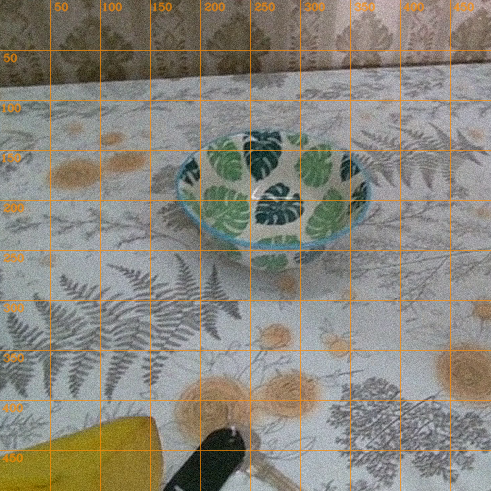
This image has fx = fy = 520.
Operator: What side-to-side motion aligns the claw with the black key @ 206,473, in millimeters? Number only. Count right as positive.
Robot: -56
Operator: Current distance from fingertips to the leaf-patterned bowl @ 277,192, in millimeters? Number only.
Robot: 302
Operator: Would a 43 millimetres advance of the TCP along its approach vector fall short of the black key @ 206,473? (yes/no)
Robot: Yes.
